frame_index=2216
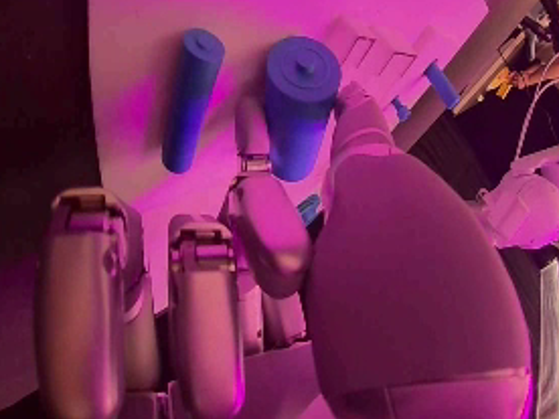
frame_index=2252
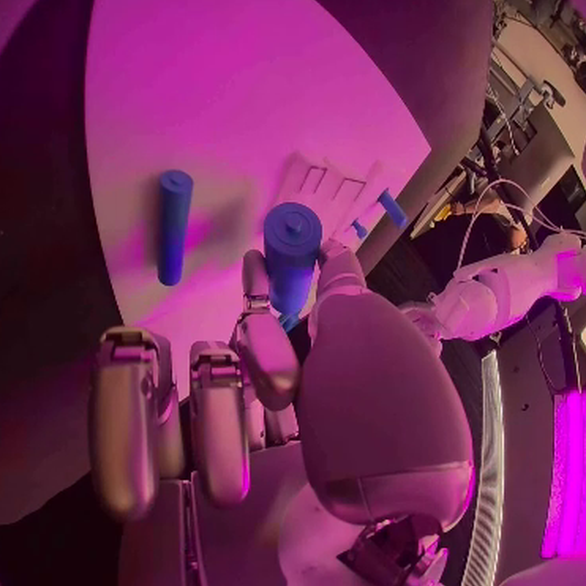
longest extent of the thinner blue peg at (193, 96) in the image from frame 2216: 50mm
